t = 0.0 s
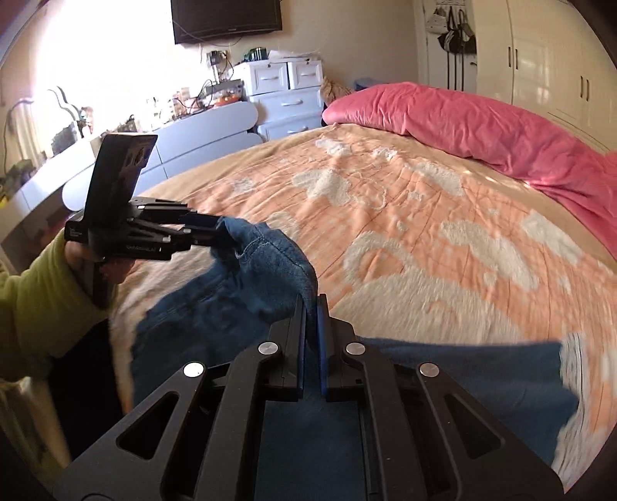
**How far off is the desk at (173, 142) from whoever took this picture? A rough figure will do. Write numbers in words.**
one hundred centimetres

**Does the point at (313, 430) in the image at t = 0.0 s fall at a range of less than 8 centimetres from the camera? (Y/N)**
N

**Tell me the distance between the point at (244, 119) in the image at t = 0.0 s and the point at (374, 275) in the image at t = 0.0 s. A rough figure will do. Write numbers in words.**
one hundred twenty-six centimetres

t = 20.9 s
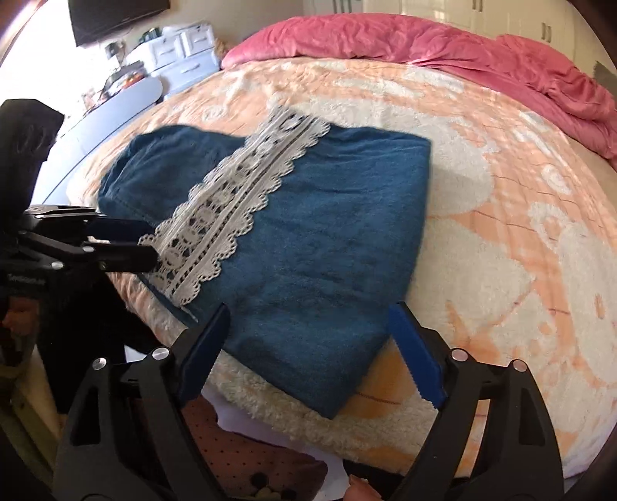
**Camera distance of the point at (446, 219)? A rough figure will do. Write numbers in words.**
seventeen centimetres

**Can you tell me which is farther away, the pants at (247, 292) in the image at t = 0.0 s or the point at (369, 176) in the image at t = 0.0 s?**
the point at (369, 176) in the image at t = 0.0 s

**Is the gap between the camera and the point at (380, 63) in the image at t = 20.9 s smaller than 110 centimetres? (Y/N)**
Y

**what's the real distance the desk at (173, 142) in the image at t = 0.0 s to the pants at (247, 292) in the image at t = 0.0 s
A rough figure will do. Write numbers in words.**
one hundred sixteen centimetres

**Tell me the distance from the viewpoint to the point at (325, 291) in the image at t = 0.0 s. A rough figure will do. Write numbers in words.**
twenty-six centimetres

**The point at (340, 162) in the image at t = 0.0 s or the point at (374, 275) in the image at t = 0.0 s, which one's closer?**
the point at (374, 275) in the image at t = 0.0 s

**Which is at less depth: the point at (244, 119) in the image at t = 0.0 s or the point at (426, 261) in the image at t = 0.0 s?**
the point at (426, 261) in the image at t = 0.0 s

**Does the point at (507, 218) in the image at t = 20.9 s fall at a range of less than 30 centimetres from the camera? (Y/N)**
Y

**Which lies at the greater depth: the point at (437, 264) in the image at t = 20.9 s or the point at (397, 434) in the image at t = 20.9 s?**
the point at (437, 264) in the image at t = 20.9 s

